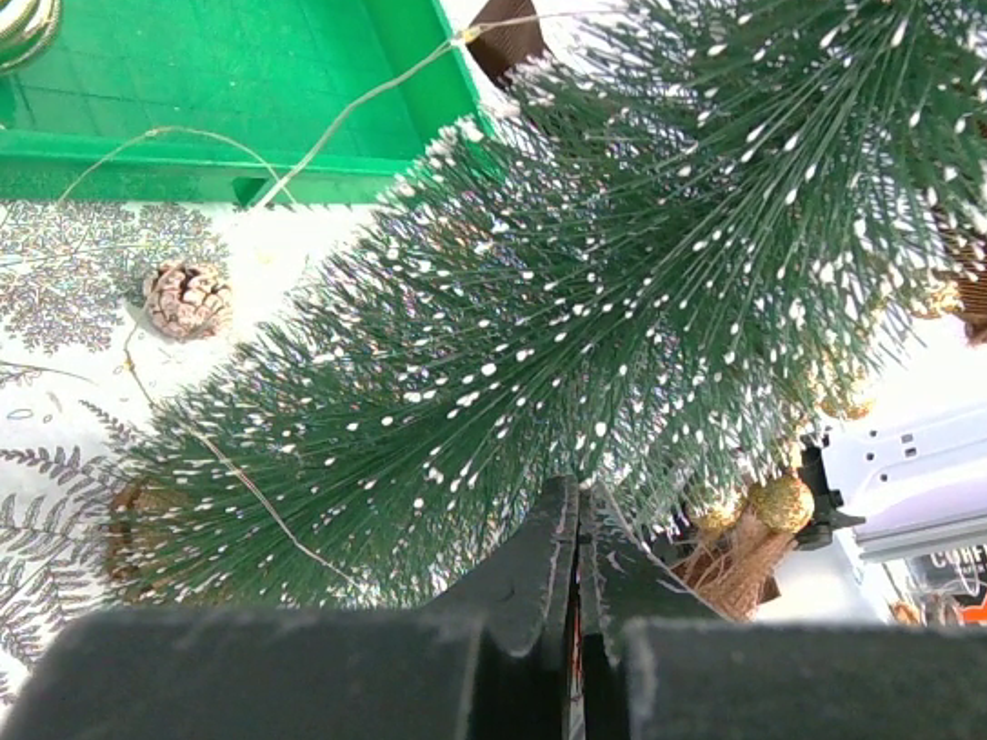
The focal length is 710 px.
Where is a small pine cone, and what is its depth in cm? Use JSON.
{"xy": [188, 295], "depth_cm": 35.3}
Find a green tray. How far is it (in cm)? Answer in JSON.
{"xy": [251, 50], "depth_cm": 44.5}
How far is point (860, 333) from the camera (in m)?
0.156
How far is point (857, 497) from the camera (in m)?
0.527
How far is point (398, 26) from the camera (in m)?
0.526
